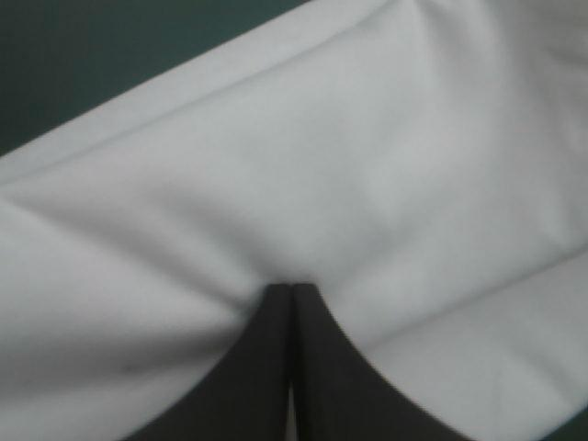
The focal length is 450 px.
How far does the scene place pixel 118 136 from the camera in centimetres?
11.3

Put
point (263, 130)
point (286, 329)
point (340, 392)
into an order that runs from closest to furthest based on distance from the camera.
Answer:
1. point (340, 392)
2. point (286, 329)
3. point (263, 130)

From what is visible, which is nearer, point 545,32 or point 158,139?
point 158,139

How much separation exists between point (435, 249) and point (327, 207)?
3.6 centimetres

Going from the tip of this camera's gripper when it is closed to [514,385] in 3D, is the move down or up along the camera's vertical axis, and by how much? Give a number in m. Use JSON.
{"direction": "down", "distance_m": 0.026}

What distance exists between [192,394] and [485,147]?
11.0 cm

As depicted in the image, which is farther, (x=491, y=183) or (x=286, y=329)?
(x=491, y=183)

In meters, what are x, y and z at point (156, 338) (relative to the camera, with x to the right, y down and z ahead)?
(-0.032, 0.034, 0.111)

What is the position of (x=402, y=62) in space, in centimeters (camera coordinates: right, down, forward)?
(3.2, -3.8, 13.0)

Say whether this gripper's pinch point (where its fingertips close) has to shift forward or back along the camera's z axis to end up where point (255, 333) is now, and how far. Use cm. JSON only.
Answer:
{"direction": "back", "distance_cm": 2.9}

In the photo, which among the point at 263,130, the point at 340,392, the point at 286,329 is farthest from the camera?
the point at 263,130

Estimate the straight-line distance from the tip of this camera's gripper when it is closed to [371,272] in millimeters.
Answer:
25

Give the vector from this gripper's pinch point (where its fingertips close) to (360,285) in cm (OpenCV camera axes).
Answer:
(1.8, -0.7, 0.7)

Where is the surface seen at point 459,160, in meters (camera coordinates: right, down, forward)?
(0.050, -0.011, 0.135)

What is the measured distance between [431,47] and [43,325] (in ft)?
0.41

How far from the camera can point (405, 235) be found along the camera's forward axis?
0.13 metres

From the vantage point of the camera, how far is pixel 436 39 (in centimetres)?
13.4

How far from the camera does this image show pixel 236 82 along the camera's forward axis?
0.12 m

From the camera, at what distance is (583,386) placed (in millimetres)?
145

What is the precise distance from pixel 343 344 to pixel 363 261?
0.04 m

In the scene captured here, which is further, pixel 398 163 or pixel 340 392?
pixel 398 163

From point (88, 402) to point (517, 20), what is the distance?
0.532 feet

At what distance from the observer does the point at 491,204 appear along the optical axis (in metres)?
0.14

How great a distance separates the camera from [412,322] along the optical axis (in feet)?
0.43

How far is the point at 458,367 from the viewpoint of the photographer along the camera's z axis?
0.452ft

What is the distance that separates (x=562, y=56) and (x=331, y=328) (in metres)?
0.12

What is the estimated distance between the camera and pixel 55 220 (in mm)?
107
